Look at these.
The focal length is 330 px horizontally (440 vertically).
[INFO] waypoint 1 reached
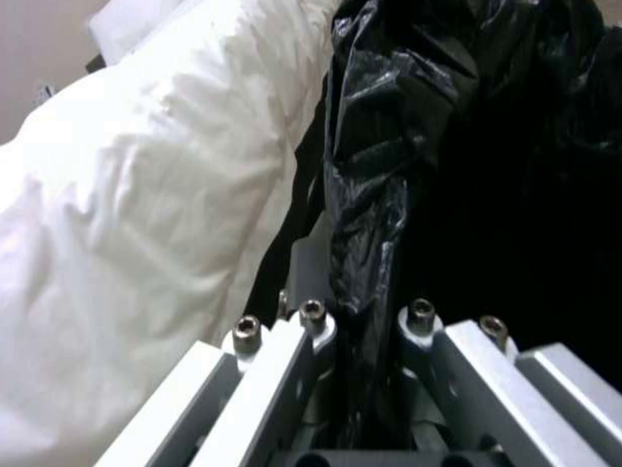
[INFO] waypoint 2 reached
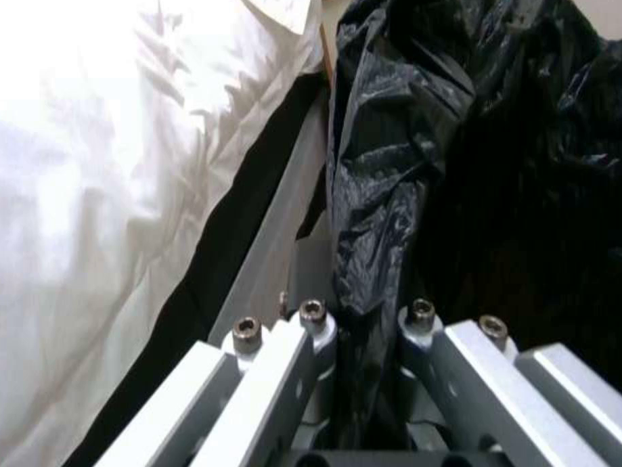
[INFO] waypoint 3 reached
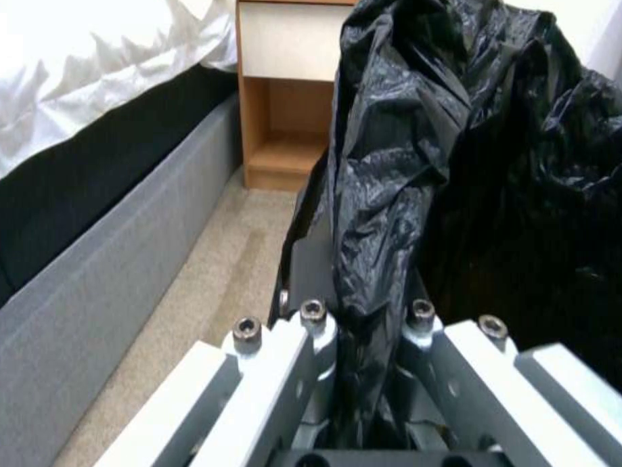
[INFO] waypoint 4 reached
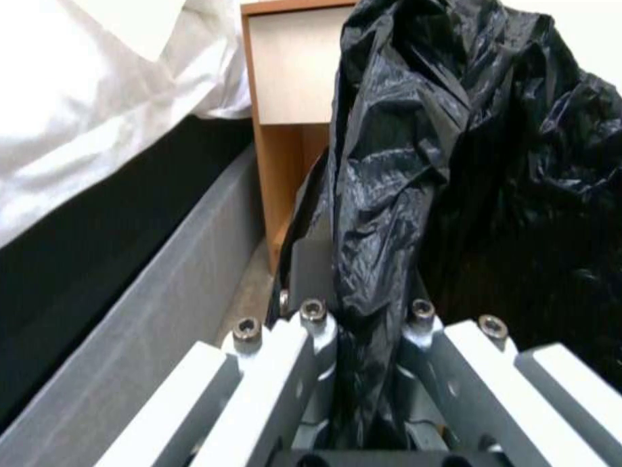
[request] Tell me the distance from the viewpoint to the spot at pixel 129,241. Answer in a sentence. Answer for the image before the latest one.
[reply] Along the camera's viewing axis, the spot at pixel 129,241 is 61.2 centimetres out.
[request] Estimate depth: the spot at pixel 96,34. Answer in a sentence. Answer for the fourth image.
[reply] The distance between the camera and the spot at pixel 96,34 comes out to 31.2 centimetres.
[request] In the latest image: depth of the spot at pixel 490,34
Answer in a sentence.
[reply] The spot at pixel 490,34 lies at roughly 13.9 centimetres from the camera.
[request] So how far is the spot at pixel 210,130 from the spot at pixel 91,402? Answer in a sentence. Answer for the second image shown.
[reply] The segment joining the spot at pixel 210,130 and the spot at pixel 91,402 has a length of 27.5 centimetres.
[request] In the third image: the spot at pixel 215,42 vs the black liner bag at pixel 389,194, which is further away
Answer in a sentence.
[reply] Comparing the spot at pixel 215,42 with the black liner bag at pixel 389,194, the object at greater depth is the spot at pixel 215,42.
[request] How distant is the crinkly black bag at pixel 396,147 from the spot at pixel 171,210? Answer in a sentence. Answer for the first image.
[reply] The straight-line distance between the spot at pixel 171,210 and the crinkly black bag at pixel 396,147 is 30.1 centimetres.
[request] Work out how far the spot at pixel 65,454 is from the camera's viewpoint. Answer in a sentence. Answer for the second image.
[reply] The range from the camera to the spot at pixel 65,454 is 25.8 centimetres.
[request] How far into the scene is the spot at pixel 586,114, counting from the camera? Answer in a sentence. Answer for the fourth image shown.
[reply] From the lens, the spot at pixel 586,114 is about 14.7 centimetres away.
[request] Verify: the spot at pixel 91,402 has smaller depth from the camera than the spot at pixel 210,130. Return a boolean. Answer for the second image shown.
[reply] True
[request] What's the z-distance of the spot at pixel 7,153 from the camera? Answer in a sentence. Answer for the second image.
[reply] The spot at pixel 7,153 has a depth from the camera of 23.0 centimetres.
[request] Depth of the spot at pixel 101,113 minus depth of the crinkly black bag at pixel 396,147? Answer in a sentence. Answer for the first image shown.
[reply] Relative to the crinkly black bag at pixel 396,147, the spot at pixel 101,113 is further back by 22.6 centimetres.
